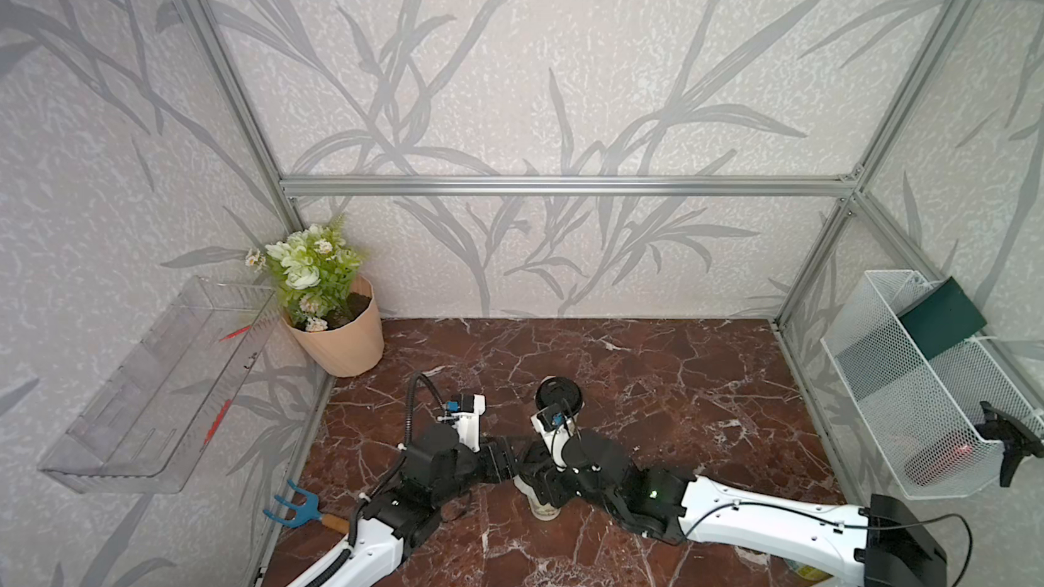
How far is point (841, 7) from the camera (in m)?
0.751
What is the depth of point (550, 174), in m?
0.966
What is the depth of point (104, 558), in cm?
60.8
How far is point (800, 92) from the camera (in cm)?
84.9
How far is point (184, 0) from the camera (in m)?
0.704
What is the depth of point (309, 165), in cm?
94.2
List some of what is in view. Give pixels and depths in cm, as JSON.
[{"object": "potted white flower plant", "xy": [333, 308], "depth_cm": 105.7}, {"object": "dark green card", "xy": [943, 318], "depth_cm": 73.9}, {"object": "blue plastic fork clip", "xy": [308, 512], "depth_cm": 90.2}]
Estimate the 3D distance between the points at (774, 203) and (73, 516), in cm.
129.8
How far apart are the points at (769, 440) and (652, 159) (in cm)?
64.5
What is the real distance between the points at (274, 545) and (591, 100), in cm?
102.2
